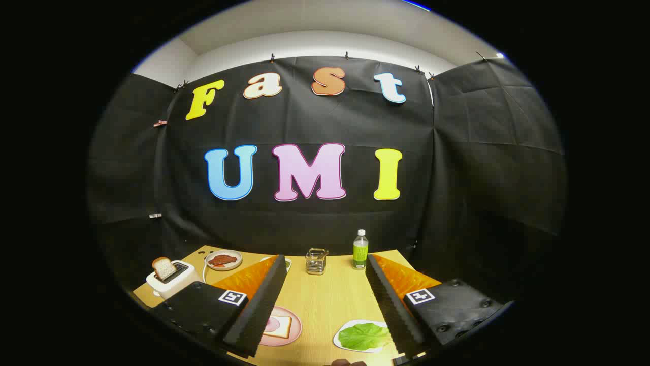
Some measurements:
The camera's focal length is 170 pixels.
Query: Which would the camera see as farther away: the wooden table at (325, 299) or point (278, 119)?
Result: point (278, 119)
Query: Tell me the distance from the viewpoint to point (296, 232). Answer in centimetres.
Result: 82.9
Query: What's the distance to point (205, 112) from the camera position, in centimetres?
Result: 70.1
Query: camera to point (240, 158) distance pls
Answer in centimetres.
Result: 75.9
